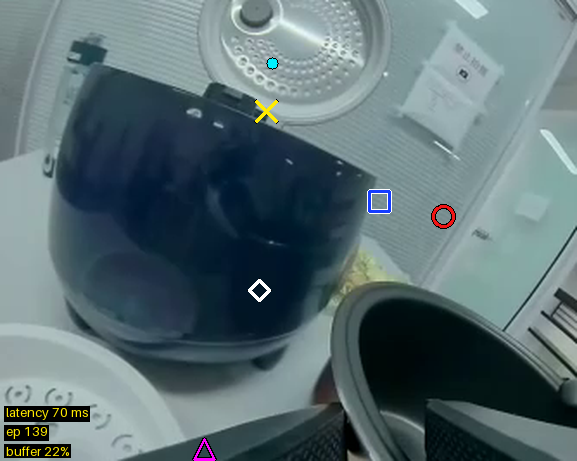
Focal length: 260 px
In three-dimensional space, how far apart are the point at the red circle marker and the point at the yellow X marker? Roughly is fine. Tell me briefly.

109 centimetres

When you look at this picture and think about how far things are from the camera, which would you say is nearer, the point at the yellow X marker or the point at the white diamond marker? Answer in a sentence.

The closer one is the point at the white diamond marker.

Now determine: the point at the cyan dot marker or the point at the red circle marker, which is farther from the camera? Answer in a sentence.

The point at the red circle marker is further away.

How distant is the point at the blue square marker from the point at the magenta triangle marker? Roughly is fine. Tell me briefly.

Approximately 117 centimetres.

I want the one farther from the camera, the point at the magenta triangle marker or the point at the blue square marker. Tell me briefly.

Looks like the point at the blue square marker.

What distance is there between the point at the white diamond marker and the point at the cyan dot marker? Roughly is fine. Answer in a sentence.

They're about 34 centimetres apart.

